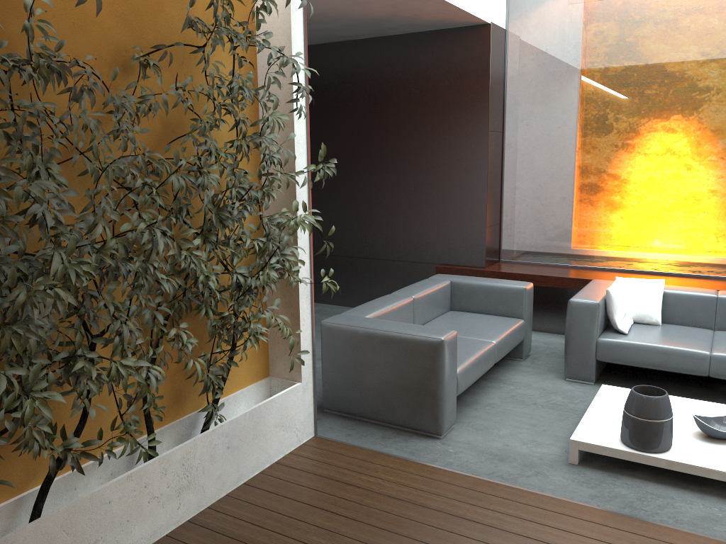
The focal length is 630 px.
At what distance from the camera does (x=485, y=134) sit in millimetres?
6250

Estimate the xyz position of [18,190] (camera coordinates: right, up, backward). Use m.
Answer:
(-1.07, 0.25, -1.95)

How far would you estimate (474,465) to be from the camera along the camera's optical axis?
11.8 feet

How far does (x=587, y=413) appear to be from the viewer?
394cm

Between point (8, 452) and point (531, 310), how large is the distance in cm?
410

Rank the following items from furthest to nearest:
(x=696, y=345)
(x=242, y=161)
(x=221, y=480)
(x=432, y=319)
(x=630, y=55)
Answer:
(x=630, y=55), (x=432, y=319), (x=696, y=345), (x=242, y=161), (x=221, y=480)

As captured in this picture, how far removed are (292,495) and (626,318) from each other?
3.03 m

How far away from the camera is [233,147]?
3.18 m

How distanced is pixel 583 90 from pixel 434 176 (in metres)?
1.67

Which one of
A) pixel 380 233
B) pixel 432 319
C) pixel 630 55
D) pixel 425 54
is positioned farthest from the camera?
pixel 380 233

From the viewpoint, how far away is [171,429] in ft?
10.6

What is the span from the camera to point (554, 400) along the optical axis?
4.54 metres

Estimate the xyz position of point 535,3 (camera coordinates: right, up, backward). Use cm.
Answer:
(172, 267, -627)

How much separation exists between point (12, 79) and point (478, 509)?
2.81 meters

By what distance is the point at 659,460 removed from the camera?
11.0ft

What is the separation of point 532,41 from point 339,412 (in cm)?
429

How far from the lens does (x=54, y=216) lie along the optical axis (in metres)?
2.43

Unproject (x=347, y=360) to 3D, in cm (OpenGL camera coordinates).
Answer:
(-11, -59, -417)

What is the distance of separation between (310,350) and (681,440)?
7.21 ft

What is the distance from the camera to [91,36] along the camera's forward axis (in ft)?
8.81

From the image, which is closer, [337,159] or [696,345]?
[696,345]

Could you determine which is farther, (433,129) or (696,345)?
(433,129)

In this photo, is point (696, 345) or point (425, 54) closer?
point (696, 345)
